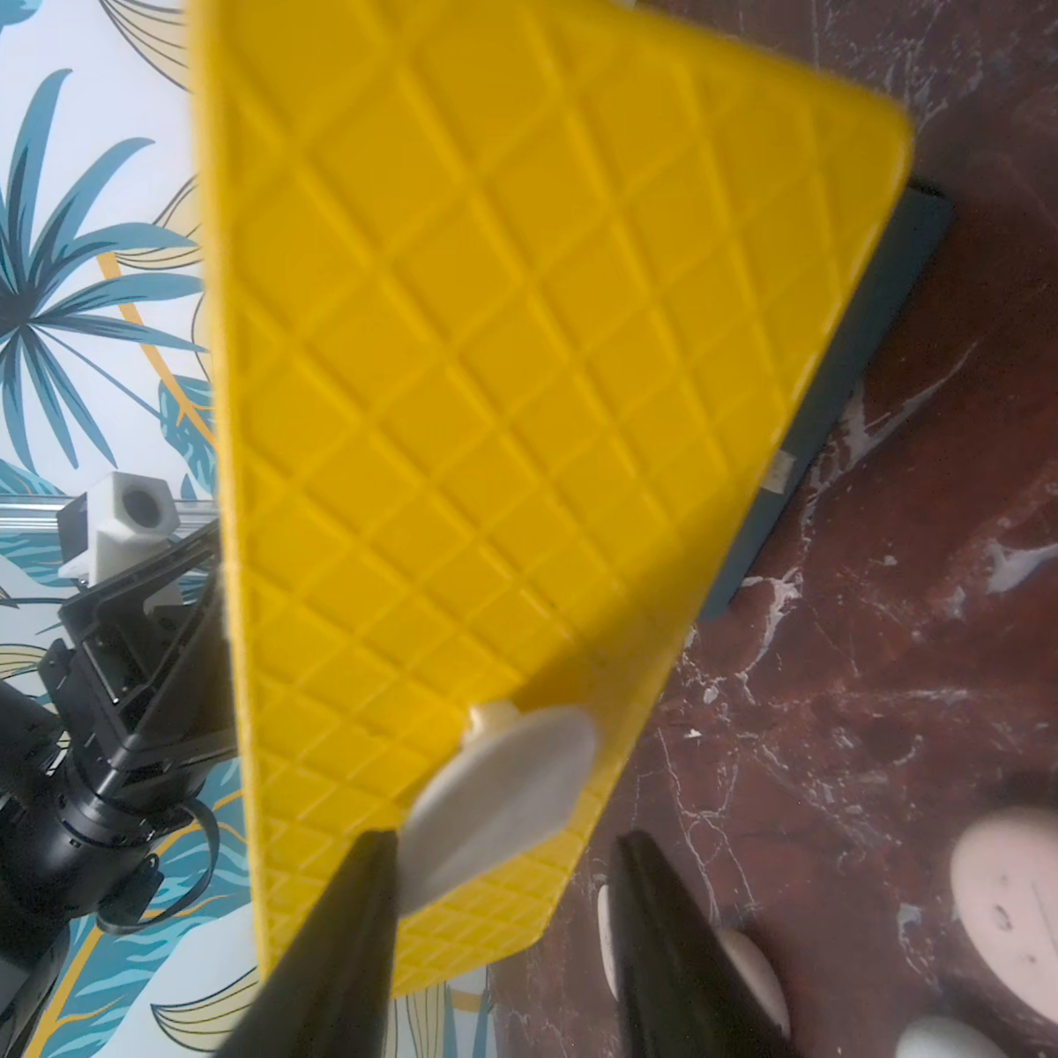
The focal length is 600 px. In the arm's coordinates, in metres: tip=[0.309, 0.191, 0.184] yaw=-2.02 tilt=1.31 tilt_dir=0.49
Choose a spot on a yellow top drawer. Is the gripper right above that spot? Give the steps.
Yellow top drawer: pixel (495, 368)
Going straight down, the gripper lands at: (503, 859)
Offset right in the image ≈ 0.038 m
Offset up in the image ≈ 0.060 m
Image right, in the arm's axes = (cos(yaw), sin(yaw)) = (cos(-2.02), sin(-2.02)) = (-0.434, -0.901)
Image up, in the arm's axes = (-sin(yaw), cos(yaw)) = (0.901, -0.434)
Move = offset right × image right + offset up × image up = 0.038 × (-0.434, -0.901) + 0.060 × (0.901, -0.434) = (0.038, -0.060) m
New position = tip + move = (0.309, 0.191) + (0.038, -0.060) = (0.347, 0.131) m
Distance to move = √(0.038² + (-0.060)²) = 0.071 m
Lined up (within 0.02 m)? 0.071 ≥ 0.02, so no
